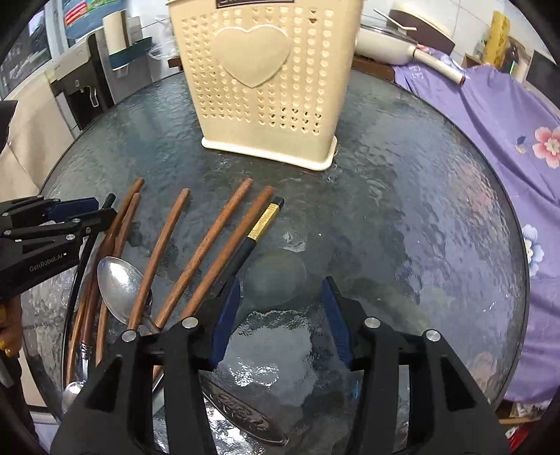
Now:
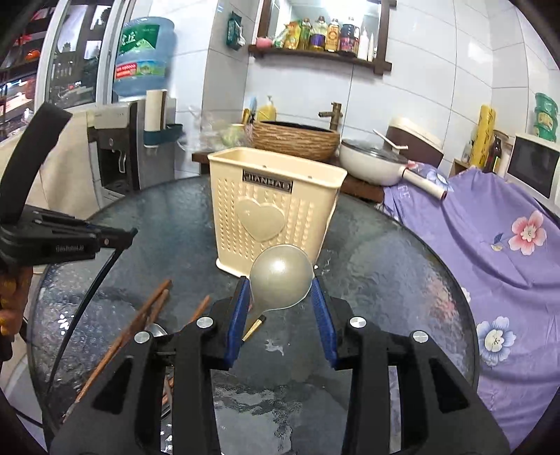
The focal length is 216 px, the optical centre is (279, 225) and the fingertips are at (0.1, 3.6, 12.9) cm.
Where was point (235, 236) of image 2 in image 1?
[218, 92]
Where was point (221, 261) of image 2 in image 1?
[207, 139]
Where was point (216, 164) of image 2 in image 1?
[177, 5]
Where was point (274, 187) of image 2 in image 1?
[265, 2]
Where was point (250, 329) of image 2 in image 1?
[262, 221]
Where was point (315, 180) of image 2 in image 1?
out of view
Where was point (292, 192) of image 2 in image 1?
[295, 1]
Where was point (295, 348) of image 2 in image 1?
[320, 244]
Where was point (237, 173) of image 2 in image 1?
[208, 3]
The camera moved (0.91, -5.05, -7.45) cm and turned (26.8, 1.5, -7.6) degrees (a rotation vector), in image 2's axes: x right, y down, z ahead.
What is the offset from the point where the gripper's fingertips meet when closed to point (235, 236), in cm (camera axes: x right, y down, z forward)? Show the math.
Match in image 1: (218, 92)
Lens distortion: too large to triangulate
Estimated depth ≈ 25.4 cm
Right of the camera = (x − centre x) × depth ÷ focal length = (235 − 279) × 25.4 ÷ 216 = -5.2 cm
Down from the camera = (y − centre y) × depth ÷ focal length = (236 − 225) × 25.4 ÷ 216 = 1.3 cm
Offset = (right, down, depth) − fingertips = (-5.2, 1.3, 25.4) − (0.1, 3.6, 12.9) = (-5.3, -2.3, 12.5) cm
Between the fingers? no
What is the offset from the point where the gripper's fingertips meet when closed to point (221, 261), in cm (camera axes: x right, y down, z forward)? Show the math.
Match in image 1: (207, 139)
Lens distortion: too large to triangulate
Estimated depth ≈ 29.1 cm
Right of the camera ≈ -8.2 cm
Down from the camera ≈ 5.1 cm
Offset = (right, down, depth) − fingertips = (-8.2, 5.1, 29.1) − (0.1, 3.6, 12.9) = (-8.3, 1.5, 16.2) cm
Between the fingers? no
